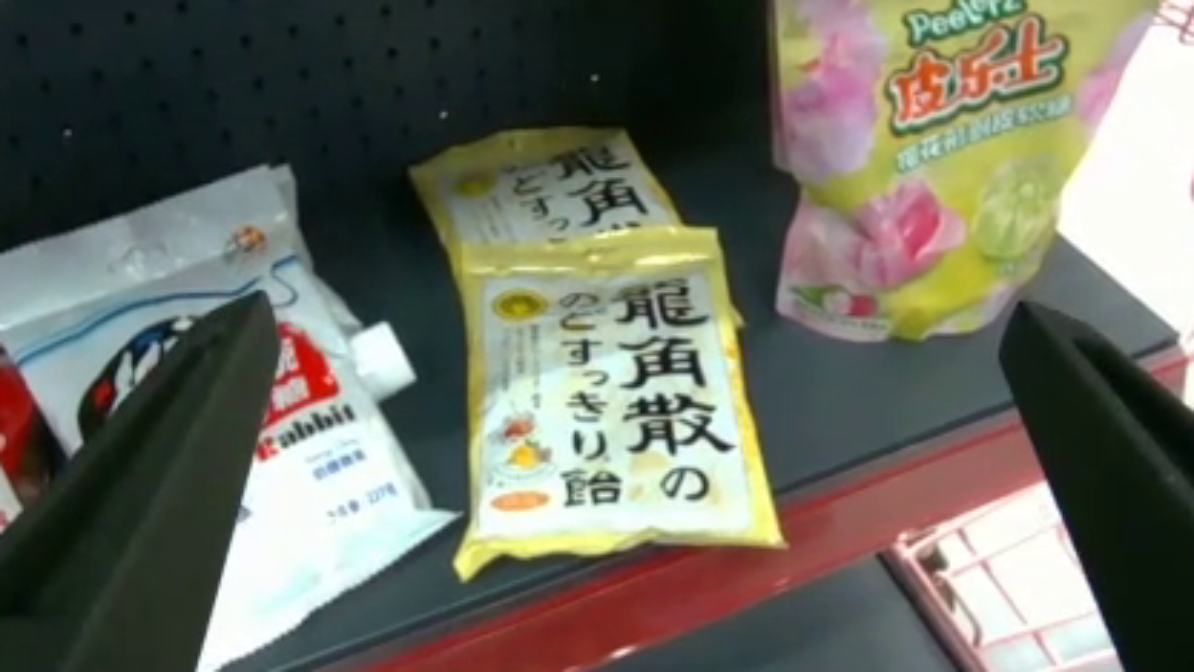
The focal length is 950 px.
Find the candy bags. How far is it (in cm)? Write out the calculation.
Pixel: (621, 386)
Edges: (468, 411), (744, 382)
Size in the image = sqrt((744 - 468)^2 + (411 - 382)^2) = 278 px
Real size: about 12.3 cm
Distance from the camera = focal length * real size / size in the image = 950 * 12.3 / 278 = 42.0 cm
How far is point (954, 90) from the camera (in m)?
0.400
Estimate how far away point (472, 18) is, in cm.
50.8
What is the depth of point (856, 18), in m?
0.381
